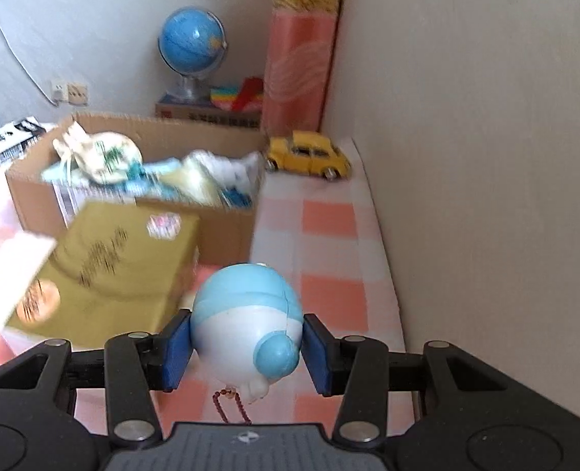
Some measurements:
1. How long would a straight line from the point at 546,51 to the point at 82,106 be in cm? Tell me briefly.
Roughly 150.4 cm.
2. How far is the point at 198,212 from where the picture was taken in cm? Tell me briefly.
I'd estimate 27.4 cm.
3. Judging from the image, how far is the point at 232,122 from the point at 210,258 in cm? Tell me briefly.
Just about 84.5 cm.
4. what depth is the point at 546,51 at
Use cm. Tell me briefly.
14.8 cm.
